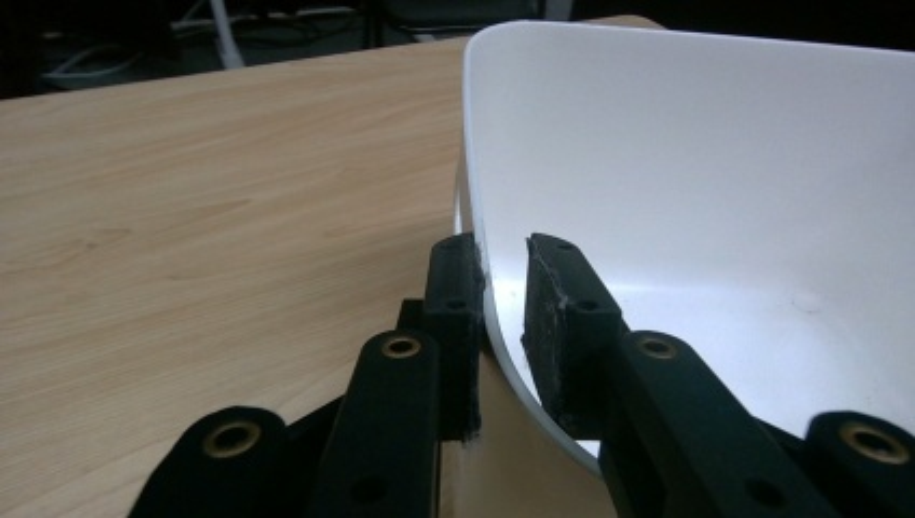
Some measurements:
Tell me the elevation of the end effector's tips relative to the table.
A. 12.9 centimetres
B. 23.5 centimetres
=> A
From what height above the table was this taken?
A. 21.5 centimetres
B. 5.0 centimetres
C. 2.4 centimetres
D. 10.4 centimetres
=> A
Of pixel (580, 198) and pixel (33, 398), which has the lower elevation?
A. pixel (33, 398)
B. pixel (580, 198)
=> A
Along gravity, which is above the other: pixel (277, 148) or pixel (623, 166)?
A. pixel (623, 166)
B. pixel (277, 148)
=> A
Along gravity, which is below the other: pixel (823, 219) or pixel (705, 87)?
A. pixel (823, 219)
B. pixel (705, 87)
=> A
